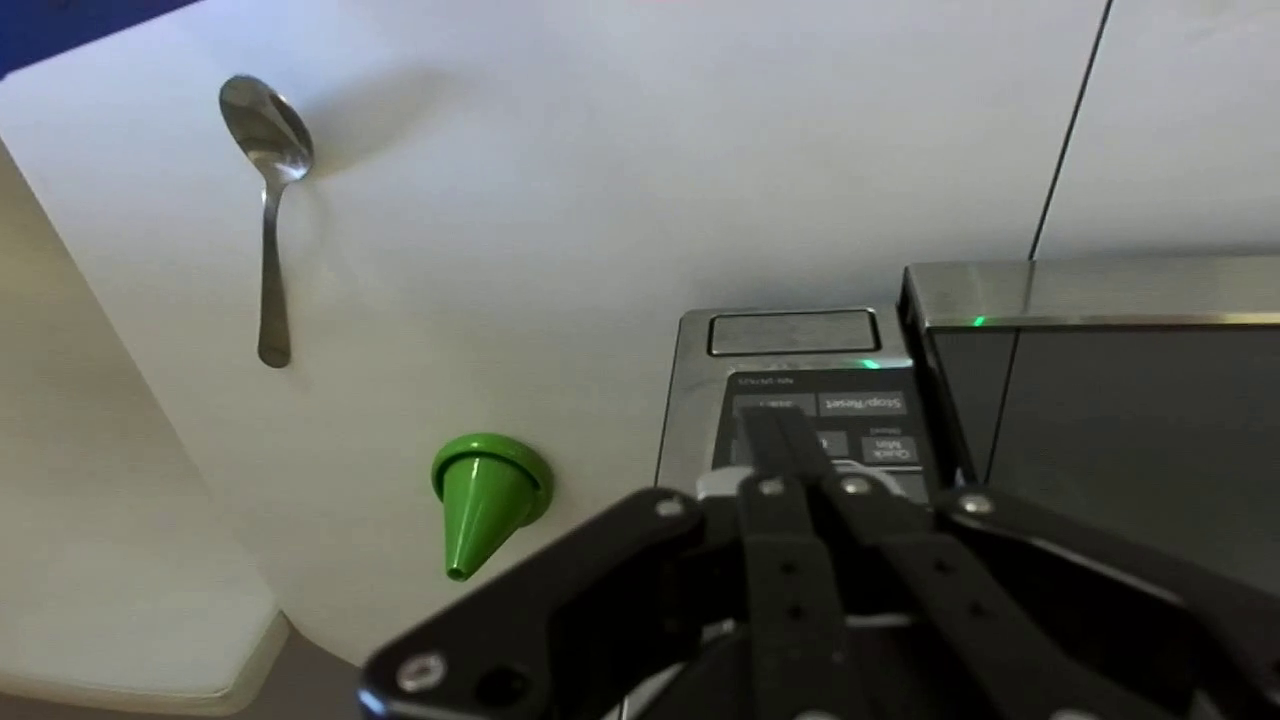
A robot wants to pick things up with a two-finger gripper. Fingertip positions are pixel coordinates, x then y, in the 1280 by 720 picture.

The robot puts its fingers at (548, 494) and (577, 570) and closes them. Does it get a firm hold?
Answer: No

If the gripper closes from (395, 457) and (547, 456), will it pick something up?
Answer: No

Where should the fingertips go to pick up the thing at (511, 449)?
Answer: [[419, 531], [562, 535]]

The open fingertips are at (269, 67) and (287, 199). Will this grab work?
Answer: No

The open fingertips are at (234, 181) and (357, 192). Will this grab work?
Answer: No

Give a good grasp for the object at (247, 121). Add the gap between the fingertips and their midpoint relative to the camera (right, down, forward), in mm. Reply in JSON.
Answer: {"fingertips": [[217, 128], [337, 128]], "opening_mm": 53, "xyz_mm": [-152, -97, 304]}

